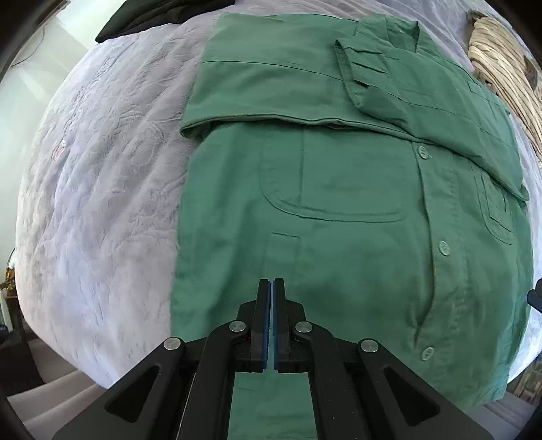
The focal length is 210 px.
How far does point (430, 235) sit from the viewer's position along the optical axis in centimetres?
15.2

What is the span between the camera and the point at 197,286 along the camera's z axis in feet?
0.513

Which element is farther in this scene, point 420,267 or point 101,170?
point 101,170

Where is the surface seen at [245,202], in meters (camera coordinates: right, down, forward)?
(-0.020, -0.020, 0.164)

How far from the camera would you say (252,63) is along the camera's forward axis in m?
0.175

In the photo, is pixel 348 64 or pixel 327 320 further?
pixel 348 64

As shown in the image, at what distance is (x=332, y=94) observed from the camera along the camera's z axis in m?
0.175

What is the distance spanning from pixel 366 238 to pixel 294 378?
133 millimetres

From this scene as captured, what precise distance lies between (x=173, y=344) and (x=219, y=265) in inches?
3.80

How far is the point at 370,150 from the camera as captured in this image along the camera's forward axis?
165 mm

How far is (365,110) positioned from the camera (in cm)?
16.7

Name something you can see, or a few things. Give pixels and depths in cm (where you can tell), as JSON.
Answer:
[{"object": "cuff", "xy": [355, 78], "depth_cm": 17.6}, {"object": "pale lavender blanket", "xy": [102, 190], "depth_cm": 17.7}, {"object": "large green button-up shirt", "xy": [339, 190], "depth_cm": 16.2}, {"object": "beige striped cloth", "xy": [504, 67]}]

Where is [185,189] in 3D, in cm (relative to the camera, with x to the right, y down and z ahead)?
(-7.4, -3.4, 16.8)

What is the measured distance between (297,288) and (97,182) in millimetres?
250

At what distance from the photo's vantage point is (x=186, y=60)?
0.644 feet

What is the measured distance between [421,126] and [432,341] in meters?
0.225

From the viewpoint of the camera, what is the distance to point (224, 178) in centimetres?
16.7

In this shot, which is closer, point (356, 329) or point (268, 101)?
point (356, 329)
